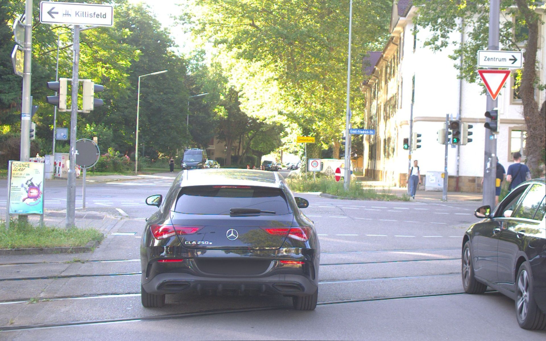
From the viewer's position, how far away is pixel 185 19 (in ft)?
200

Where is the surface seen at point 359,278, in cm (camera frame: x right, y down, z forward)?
(118, 149, 1308)

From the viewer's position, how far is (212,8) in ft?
206

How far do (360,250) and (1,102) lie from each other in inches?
1538

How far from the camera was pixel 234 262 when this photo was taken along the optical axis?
880cm

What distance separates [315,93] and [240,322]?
49993 mm

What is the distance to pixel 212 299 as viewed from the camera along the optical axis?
920cm

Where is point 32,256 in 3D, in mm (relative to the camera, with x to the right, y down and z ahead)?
(-3512, 1307, 14350)

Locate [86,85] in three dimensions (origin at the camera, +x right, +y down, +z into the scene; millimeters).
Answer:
(-11079, -4847, 58543)

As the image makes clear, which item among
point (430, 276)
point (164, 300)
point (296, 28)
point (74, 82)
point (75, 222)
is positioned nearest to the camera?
point (164, 300)

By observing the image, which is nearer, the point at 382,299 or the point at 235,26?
the point at 382,299

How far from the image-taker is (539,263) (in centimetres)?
902

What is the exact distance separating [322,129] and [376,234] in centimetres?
4024

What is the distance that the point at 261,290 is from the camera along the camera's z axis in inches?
348

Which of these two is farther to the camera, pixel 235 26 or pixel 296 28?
pixel 235 26

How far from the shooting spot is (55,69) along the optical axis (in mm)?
56411

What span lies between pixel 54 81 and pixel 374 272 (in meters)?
44.6

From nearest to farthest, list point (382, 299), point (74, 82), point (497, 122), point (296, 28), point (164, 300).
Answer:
1. point (164, 300)
2. point (382, 299)
3. point (497, 122)
4. point (296, 28)
5. point (74, 82)

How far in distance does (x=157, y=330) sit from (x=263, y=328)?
95cm

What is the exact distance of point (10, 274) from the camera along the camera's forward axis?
12.3 metres

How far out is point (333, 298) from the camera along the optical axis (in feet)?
36.1

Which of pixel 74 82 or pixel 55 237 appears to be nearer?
pixel 55 237

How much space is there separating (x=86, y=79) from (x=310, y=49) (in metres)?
13.8
